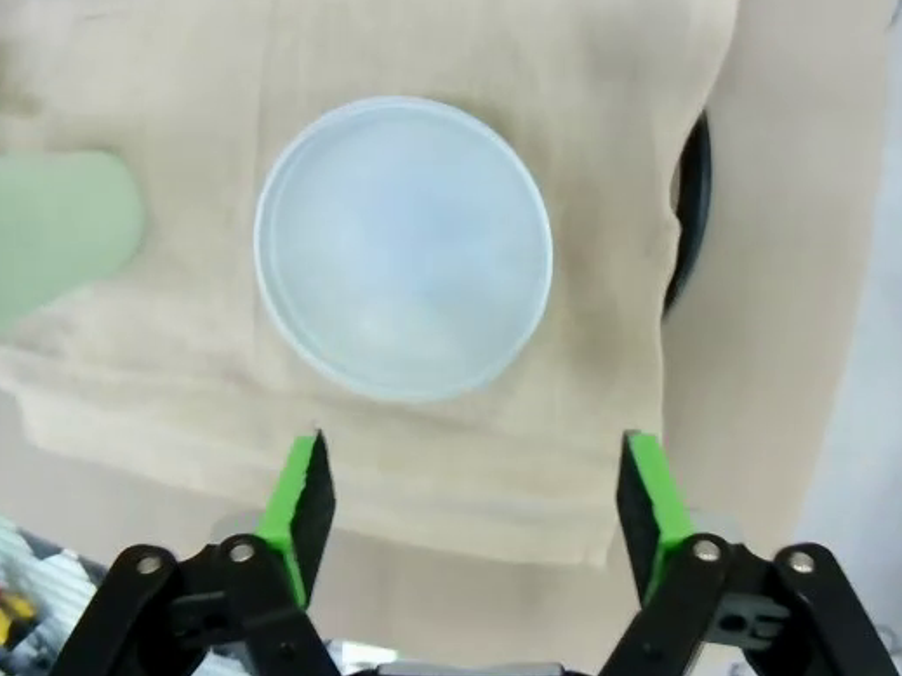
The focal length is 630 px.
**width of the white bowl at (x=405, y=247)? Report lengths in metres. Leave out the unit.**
0.123

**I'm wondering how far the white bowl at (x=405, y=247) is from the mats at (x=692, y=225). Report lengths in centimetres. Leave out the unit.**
11.6

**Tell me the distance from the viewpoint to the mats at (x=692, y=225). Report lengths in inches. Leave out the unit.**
9.2

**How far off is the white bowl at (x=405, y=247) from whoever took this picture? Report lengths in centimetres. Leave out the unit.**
26.1

